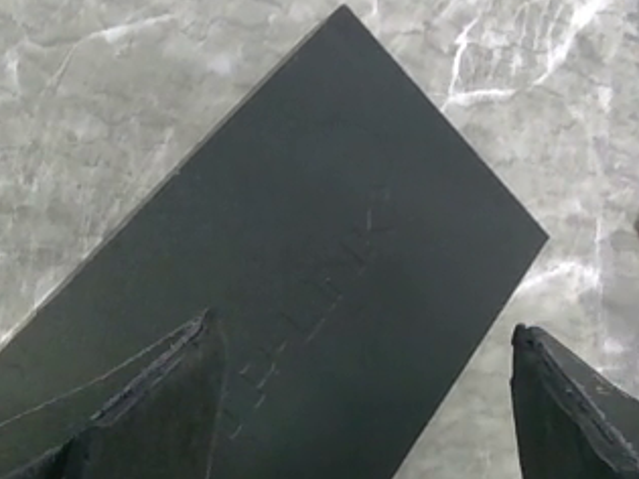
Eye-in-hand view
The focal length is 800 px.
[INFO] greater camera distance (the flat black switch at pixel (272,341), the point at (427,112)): point at (427,112)
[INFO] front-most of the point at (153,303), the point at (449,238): point at (153,303)
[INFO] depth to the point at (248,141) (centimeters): 21.3
